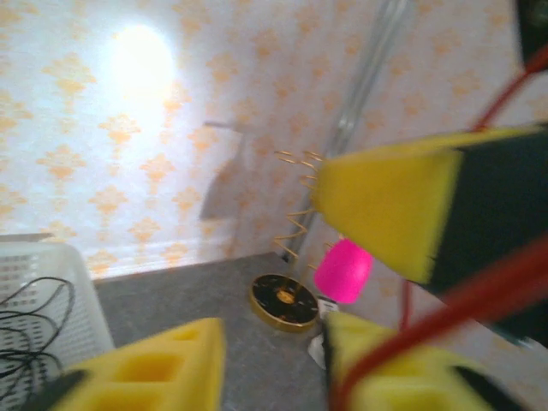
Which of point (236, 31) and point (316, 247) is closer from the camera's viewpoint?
point (236, 31)

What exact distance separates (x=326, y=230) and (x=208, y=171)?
0.366 metres

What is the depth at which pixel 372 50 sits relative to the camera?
2.364 ft

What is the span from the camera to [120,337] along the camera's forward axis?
514 mm

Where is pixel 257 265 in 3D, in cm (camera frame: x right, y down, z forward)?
(-3.0, 14.2, 81.9)

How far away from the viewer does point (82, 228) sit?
54.5cm

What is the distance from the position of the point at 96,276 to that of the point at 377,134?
2.099 feet

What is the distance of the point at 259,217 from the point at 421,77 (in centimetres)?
45.7

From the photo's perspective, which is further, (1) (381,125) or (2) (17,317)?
(1) (381,125)

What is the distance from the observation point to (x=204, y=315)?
0.613 meters

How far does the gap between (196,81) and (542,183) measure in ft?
1.747

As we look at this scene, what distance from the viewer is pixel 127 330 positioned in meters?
0.529

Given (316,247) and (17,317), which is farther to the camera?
(316,247)

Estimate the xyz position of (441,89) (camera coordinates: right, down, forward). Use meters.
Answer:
(0.332, -0.226, 0.647)

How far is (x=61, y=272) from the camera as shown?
48.6 centimetres

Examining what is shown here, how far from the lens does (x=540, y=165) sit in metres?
0.076

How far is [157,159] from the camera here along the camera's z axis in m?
0.566
